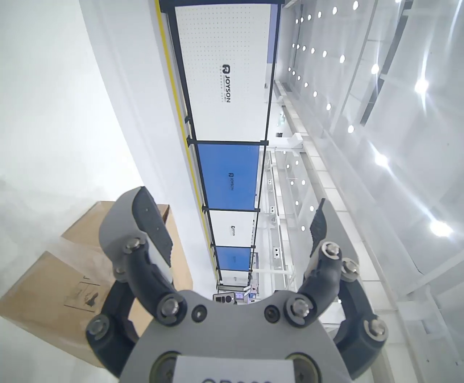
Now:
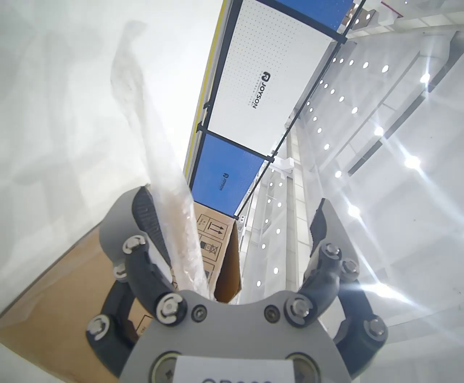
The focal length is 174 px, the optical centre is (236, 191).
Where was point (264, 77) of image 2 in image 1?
[224, 70]
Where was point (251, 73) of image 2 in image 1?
[212, 72]
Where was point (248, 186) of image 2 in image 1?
[255, 177]
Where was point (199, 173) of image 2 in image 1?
[207, 181]
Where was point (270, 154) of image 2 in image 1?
[263, 138]
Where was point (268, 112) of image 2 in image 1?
[244, 100]
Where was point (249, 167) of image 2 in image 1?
[249, 158]
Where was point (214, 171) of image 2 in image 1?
[219, 174]
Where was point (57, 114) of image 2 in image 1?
out of view
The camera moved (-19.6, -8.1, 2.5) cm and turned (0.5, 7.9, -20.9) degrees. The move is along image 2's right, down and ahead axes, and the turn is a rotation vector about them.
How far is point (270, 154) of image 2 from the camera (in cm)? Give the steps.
In image 1: (263, 138)
Lens distortion: small
Without the rotation = (263, 138) rotated by (-0.5, -7.9, 20.9) degrees = (256, 149)
Parallax in x = 256 - 270 = -14 px
Pixels from centre = 256 - 236 = 20 px
Depth = (focal length · move right - pixels from centre · move ahead) / parallax = (174 · (-19.6) - 20 · 2.5) / (-14) = (-3410.4 - 50) / (-14) = -3460.4 / (-14) = 247.2 cm
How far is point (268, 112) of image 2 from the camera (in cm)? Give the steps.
In image 1: (244, 100)
Lens distortion: small
Without the rotation = (244, 100) rotated by (-0.5, -7.9, 20.9) degrees = (252, 107)
Parallax in x = 252 - 268 = -16 px
Pixels from centre = 252 - 236 = 16 px
Depth = (focal length · move right - pixels from centre · move ahead) / parallax = (174 · (-19.6) - 16 · 2.5) / (-16) = (-3410.4 - 40) / (-16) = -3450.4 / (-16) = 215.7 cm
